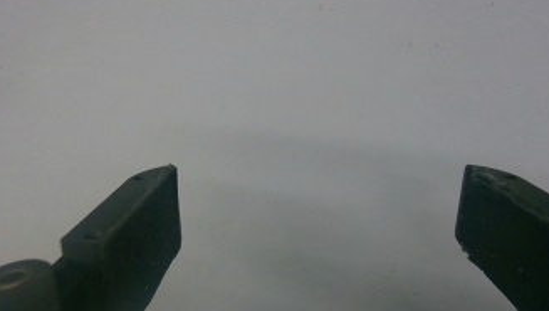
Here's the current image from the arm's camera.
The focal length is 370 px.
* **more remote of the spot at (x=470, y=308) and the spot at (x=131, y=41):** The spot at (x=131, y=41)
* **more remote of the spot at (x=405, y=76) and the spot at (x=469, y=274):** The spot at (x=405, y=76)
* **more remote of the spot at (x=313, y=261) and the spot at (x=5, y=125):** The spot at (x=5, y=125)
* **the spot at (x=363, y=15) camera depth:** 18.9 cm
